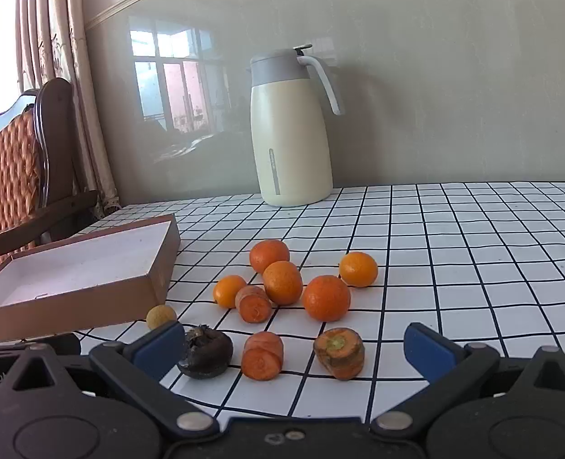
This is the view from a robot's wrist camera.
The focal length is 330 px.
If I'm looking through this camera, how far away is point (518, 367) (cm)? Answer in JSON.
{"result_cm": 7.0}
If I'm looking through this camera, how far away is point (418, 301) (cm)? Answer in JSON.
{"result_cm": 27.1}
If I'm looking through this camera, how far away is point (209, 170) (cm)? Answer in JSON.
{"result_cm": 76.2}
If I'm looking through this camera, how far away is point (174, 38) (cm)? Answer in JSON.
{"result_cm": 67.4}
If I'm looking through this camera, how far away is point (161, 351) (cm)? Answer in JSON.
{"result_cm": 10.5}
